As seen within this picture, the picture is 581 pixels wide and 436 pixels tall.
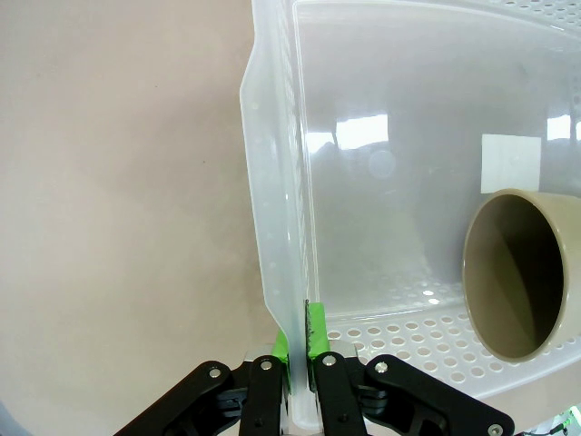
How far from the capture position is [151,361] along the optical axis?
0.221 meters

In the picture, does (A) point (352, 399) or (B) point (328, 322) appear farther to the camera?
(B) point (328, 322)

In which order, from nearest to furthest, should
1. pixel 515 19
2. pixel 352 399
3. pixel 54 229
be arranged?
pixel 352 399 → pixel 515 19 → pixel 54 229

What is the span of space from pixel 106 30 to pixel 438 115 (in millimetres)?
198

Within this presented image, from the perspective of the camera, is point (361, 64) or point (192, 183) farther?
point (192, 183)

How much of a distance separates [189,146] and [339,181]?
0.085m

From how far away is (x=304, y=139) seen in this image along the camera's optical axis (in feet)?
0.537

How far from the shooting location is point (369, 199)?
0.172m

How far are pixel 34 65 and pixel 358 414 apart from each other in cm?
26.3

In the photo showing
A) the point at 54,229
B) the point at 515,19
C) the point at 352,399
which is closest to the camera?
the point at 352,399

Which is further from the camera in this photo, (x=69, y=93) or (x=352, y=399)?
(x=69, y=93)

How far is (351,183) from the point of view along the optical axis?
0.170m

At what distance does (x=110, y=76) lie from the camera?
162mm

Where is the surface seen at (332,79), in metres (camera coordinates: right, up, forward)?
(0.022, 0.073, 0.156)

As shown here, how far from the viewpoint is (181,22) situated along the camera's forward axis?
0.500 ft

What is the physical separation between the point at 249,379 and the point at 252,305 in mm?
108

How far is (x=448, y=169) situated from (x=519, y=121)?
60mm

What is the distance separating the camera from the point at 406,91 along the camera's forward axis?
155mm

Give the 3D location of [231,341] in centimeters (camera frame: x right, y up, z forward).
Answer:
(-3.9, -8.0, 21.0)

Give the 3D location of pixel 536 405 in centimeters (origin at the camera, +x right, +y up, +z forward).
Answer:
(25.9, -19.2, 23.5)

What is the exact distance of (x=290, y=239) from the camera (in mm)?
101

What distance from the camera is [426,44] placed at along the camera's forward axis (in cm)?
14.8

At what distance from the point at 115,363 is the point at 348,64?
27.0 cm
